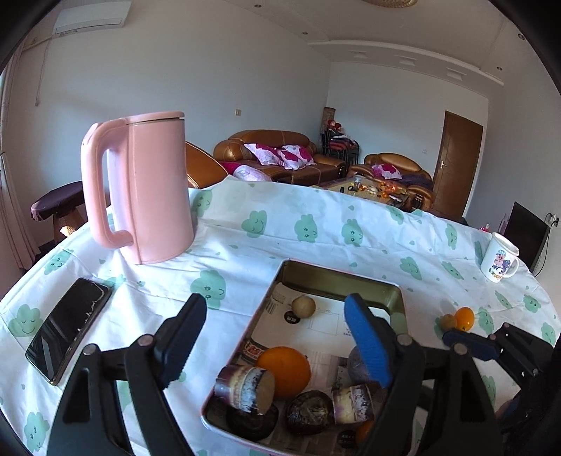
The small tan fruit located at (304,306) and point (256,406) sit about 0.132 m from each other.
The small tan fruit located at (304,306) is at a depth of 0.223 m.
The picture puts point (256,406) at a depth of 0.102 m.
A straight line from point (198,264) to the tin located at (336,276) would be 0.183 m long.
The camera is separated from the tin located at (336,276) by 0.244 m.
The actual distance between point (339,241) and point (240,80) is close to 2.931 m.
